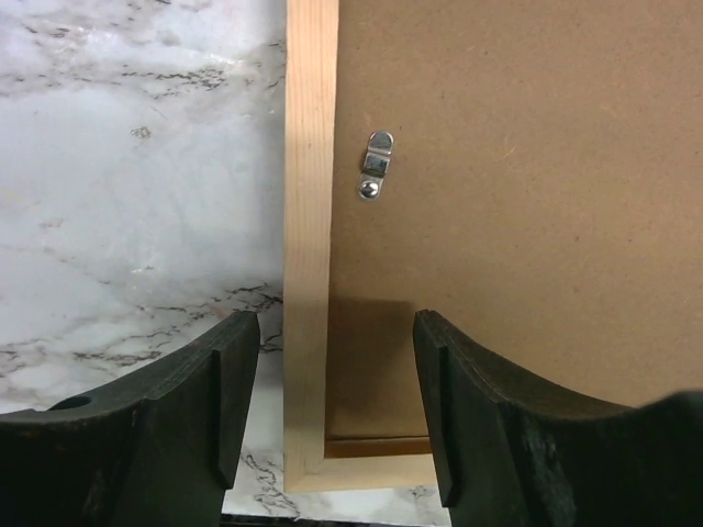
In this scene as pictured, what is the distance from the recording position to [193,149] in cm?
14.3

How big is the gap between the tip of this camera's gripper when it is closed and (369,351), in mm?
21

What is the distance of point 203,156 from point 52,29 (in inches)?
2.21

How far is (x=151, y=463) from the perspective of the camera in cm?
6.9

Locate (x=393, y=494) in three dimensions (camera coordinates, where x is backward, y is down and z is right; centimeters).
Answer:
(-19.1, 10.2, 1.8)

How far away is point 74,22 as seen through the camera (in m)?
0.130

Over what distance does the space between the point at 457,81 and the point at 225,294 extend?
0.109 m

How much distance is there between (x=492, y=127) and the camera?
14.6 centimetres

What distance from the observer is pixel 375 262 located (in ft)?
0.500

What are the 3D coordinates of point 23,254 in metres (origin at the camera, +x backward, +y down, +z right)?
(-0.146, -0.004, -0.113)

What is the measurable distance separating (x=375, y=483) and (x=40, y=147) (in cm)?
16.7

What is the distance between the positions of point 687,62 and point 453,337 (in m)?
0.131

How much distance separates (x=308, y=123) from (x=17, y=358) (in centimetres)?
13.5

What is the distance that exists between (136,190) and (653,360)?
0.684 ft

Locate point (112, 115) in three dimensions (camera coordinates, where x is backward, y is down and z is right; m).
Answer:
(-0.138, -0.048, -0.078)

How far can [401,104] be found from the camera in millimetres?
140

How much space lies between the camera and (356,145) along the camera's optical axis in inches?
5.56

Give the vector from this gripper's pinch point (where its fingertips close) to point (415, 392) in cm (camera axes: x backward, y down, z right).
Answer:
(-1.9, 3.0, 3.0)

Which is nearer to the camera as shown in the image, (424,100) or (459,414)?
(459,414)

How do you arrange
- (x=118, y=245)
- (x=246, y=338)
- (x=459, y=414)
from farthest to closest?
(x=118, y=245) > (x=246, y=338) > (x=459, y=414)

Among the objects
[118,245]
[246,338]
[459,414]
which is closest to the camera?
[459,414]

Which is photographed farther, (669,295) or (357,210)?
(669,295)

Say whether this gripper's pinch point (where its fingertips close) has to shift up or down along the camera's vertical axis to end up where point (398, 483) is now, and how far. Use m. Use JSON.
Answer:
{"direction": "down", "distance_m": 0.066}

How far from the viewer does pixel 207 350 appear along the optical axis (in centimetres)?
10.4

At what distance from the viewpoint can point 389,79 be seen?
13.8 cm

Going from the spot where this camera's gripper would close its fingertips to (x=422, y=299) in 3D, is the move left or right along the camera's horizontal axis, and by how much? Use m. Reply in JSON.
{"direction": "right", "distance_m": 0.031}
